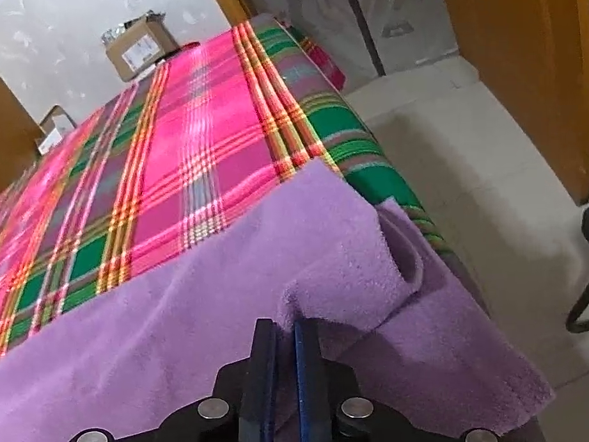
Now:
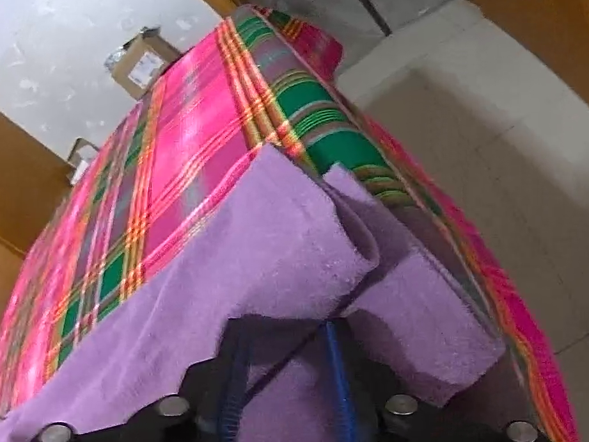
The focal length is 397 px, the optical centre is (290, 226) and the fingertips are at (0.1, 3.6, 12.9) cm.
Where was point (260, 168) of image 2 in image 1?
[306, 183]
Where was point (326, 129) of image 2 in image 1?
[366, 159]
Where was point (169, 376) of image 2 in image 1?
[177, 383]
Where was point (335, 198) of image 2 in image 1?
[391, 228]
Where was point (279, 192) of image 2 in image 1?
[325, 211]
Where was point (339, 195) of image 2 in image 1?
[398, 226]
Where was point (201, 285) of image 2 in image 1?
[216, 289]
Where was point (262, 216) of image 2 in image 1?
[300, 230]
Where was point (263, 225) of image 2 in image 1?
[300, 239]
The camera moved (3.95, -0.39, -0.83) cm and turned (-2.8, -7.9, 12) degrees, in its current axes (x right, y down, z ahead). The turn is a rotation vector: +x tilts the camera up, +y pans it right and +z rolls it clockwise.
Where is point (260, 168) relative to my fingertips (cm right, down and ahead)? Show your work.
In image 1: (306, 183)
Lens distortion: small
Corrected for the turn = (306, 183) rotated by (2.8, 7.9, -12) degrees = (350, 154)
Shift in x = 350 - 260 = 90 px
Pixels from centre = 350 - 290 = 60 px
Depth = (focal length × move right - pixels from centre × move ahead) / shift = (397 × 3.95 - 60 × (-0.83)) / 90 = (1568.15 - (-49.8)) / 90 = 1617.95 / 90 = 18.0 cm
Right of the camera = (x - centre x) × depth / focal length = (260 - 290) × 18.0 / 397 = -1.4 cm
Down from the camera = (y - centre y) × depth / focal length = (168 - 226) × 18.0 / 397 = -2.6 cm
From the fingertips = (right, down, depth) - fingertips = (-1.4, -2.6, 18.0) - (0.1, 3.6, 12.9) = (-1.5, -6.2, 5.1) cm
Between the fingers? no
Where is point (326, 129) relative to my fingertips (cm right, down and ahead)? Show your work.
In image 1: (366, 159)
Lens distortion: small
Corrected for the turn = (366, 159) rotated by (2.8, 7.9, -12) degrees = (407, 115)
Shift in x = 407 - 326 = 81 px
Pixels from centre = 407 - 290 = 117 px
Depth = (focal length × move right - pixels from centre × move ahead) / shift = (397 × 3.95 - 117 × (-0.83)) / 81 = (1568.15 - (-97.11)) / 81 = 1665.26 / 81 = 20.6 cm
Right of the camera ≈ 1.9 cm
Down from the camera ≈ -5.2 cm
From the fingertips = (right, down, depth) - fingertips = (1.9, -5.2, 20.6) - (0.1, 3.6, 12.9) = (1.8, -8.8, 7.7) cm
Between the fingers? no
